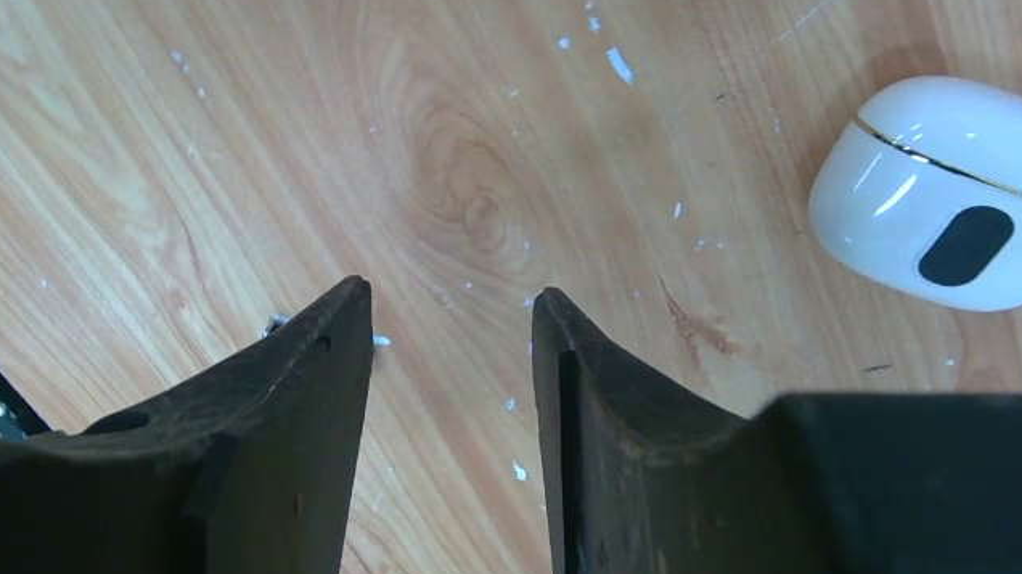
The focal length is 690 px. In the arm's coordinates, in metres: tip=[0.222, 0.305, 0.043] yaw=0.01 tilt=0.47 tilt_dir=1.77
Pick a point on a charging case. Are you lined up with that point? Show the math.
Charging case: pixel (969, 187)
Where the gripper would land: (466, 233)
Error right in the image ≈ 0.101 m
Error up in the image ≈ 0.026 m
Image right, in the arm's axes = (cos(yaw), sin(yaw)) = (cos(0.01), sin(0.01)) = (1.000, 0.010)
Image up, in the arm's axes = (-sin(yaw), cos(yaw)) = (-0.010, 1.000)
Move = error right × image right + error up × image up = 0.101 × (1.000, 0.010) + 0.026 × (-0.010, 1.000) = (0.101, 0.027) m
New position = tip + move = (0.222, 0.305) + (0.101, 0.027) = (0.323, 0.332) m
Distance to move = √(0.101² + 0.027²) = 0.105 m
Lined up (within 0.02 m)? 0.105 ≥ 0.02, so no
